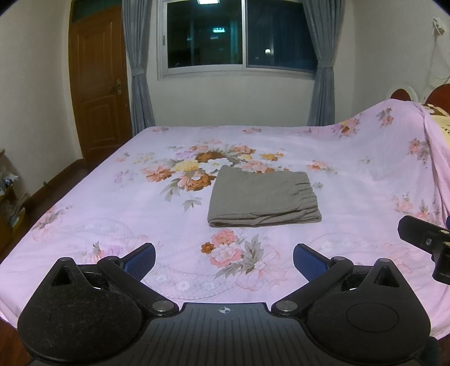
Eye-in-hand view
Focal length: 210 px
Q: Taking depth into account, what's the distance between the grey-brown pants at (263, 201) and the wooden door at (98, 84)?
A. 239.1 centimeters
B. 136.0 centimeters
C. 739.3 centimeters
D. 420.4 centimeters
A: A
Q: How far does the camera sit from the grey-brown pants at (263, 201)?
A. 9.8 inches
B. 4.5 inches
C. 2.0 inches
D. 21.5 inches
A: D
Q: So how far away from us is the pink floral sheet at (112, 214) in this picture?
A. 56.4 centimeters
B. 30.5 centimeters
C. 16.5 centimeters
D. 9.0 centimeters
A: A
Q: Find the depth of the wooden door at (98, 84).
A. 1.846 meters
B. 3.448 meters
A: A
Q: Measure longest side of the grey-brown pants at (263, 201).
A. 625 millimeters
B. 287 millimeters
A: B
